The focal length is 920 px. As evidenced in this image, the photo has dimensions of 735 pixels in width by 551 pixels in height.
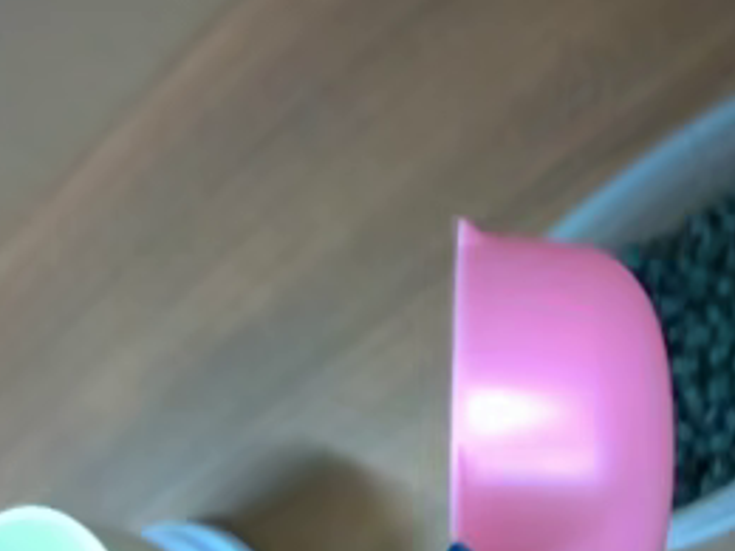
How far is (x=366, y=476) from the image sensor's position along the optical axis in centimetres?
44.1

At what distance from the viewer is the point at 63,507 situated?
570 millimetres

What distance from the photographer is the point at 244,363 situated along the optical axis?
1.658 ft

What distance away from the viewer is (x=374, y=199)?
1.560 feet

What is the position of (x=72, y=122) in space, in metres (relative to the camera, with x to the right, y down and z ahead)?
(-0.179, -0.092, 0.607)

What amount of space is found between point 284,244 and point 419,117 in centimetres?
10.1

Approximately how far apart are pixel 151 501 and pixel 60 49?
263mm

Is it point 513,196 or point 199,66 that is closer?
point 513,196

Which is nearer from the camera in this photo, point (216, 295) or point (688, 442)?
point (688, 442)

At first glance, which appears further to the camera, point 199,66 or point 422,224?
point 199,66

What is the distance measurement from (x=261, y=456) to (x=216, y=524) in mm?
46

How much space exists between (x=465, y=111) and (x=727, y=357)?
20.4cm

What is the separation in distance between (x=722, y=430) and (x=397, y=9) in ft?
0.962

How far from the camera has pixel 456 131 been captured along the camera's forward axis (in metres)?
0.454

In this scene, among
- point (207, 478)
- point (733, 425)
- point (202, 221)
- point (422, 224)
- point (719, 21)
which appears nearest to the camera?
point (733, 425)

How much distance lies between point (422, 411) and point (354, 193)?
12.3 cm

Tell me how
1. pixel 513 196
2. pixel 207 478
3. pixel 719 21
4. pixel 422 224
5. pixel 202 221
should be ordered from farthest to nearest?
1. pixel 202 221
2. pixel 207 478
3. pixel 422 224
4. pixel 513 196
5. pixel 719 21

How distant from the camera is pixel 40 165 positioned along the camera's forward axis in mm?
626

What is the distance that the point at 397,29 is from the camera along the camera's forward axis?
0.490 meters

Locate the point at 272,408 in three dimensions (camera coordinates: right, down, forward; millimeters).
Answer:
(-48, 70, 487)

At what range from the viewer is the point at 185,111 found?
578 millimetres

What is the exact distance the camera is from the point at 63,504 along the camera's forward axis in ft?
1.873

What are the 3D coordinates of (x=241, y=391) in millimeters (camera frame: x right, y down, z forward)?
(-66, 63, 502)
